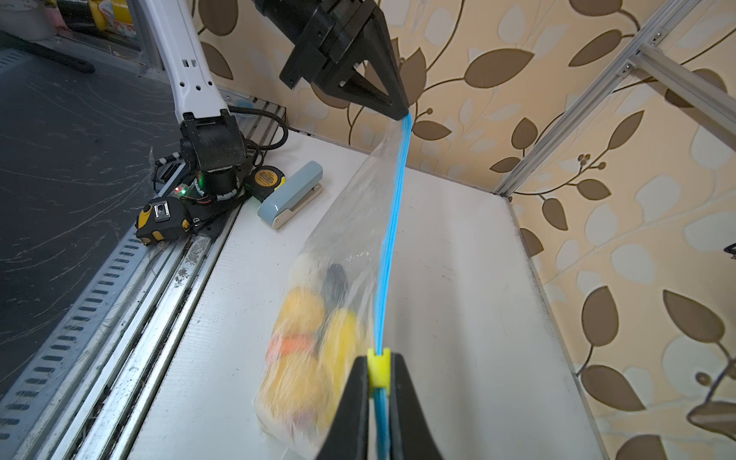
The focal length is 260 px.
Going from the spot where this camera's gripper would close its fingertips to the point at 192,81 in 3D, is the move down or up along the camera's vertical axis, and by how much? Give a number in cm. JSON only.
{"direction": "up", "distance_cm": 24.0}

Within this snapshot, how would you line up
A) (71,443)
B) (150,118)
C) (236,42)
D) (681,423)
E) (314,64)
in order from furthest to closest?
(236,42), (150,118), (681,423), (71,443), (314,64)

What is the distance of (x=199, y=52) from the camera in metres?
0.375

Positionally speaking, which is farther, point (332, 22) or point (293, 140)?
point (293, 140)

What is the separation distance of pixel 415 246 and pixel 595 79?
1.931ft

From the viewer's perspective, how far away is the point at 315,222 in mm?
530

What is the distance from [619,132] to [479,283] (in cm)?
44.8

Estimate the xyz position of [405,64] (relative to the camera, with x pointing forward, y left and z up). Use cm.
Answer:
(61.7, -6.5, 35.6)

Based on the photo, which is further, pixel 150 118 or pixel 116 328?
pixel 150 118

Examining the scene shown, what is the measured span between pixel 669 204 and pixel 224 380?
780 millimetres

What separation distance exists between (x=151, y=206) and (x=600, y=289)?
33.46 inches

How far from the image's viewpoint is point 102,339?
0.319 meters

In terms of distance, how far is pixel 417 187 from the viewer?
0.710 meters

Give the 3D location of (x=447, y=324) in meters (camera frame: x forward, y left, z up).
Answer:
(0.498, -0.135, -0.184)

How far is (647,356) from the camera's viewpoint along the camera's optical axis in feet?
1.486

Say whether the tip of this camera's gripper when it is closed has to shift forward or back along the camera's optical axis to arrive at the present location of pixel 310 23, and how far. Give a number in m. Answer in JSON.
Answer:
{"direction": "forward", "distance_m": 0.073}

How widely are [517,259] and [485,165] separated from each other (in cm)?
30.1

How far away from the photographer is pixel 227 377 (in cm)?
34.2

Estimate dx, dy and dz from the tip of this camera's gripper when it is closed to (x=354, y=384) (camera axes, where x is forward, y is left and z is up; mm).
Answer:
(-16, 6, 5)

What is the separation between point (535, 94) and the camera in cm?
66.2

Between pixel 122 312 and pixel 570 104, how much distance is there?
39.20 inches

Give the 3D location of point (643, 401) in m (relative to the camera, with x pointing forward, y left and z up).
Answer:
(0.446, -0.460, -0.292)

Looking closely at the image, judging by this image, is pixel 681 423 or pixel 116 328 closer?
pixel 116 328

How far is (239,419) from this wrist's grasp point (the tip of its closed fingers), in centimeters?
33.7

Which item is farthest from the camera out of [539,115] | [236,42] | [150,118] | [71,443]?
[539,115]

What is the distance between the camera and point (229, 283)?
408 mm

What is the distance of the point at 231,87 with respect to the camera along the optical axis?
0.670 metres
